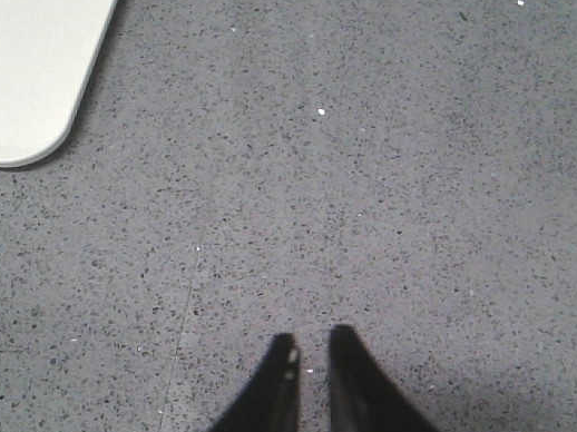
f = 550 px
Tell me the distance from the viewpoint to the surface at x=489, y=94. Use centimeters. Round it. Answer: 39
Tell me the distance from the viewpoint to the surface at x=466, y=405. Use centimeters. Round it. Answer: 29
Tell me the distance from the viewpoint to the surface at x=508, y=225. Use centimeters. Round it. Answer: 34
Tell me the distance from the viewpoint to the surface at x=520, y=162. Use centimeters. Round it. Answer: 36
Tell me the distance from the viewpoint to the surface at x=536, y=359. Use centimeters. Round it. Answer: 30
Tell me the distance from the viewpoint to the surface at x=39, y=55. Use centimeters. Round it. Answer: 39
